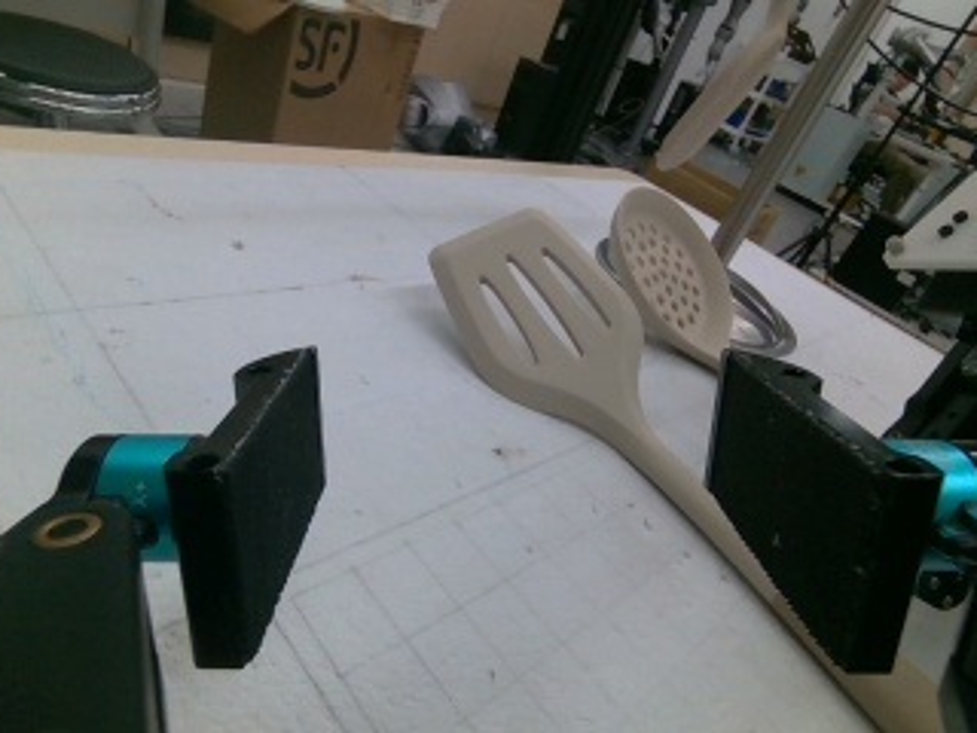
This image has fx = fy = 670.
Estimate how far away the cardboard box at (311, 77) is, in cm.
184.1
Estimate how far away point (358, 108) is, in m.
1.862
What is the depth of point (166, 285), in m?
0.258
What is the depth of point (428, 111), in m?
2.432
